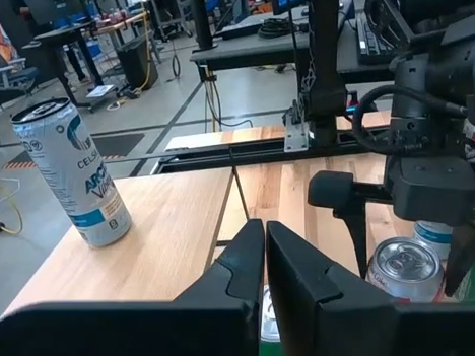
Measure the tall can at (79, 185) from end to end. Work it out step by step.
Physical size ~ 15.8 cm
Edge pixels: (37, 104), (110, 243)
Apparent size = sqrt((110 - 37)**2 + (243 - 104)**2) = 157 px
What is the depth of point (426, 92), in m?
0.253
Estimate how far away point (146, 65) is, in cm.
439.0
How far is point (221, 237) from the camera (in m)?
0.550
